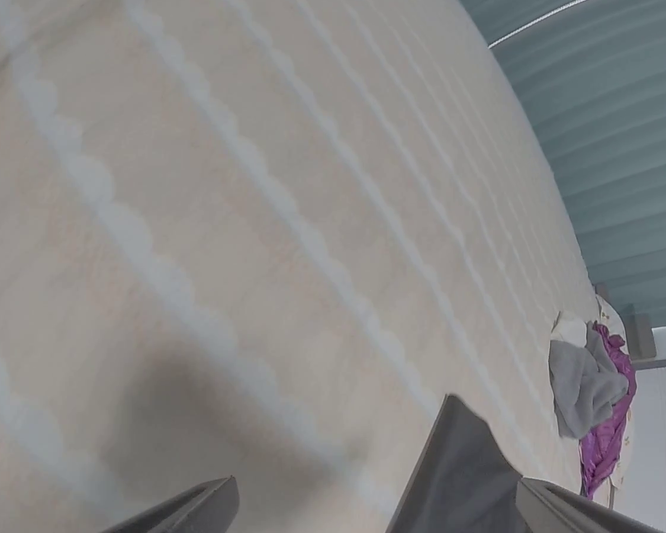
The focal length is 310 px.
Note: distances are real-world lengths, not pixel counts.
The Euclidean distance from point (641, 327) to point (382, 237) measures one thousand eight hundred ninety-seven millimetres.
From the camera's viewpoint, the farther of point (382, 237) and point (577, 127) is point (577, 127).
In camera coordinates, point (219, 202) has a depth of one hundred fifty-two millimetres.
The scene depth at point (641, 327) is one thousand one hundred forty-nine millimetres.
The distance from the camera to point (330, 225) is one hundred ninety-two millimetres.
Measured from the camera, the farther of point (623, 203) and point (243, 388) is point (623, 203).
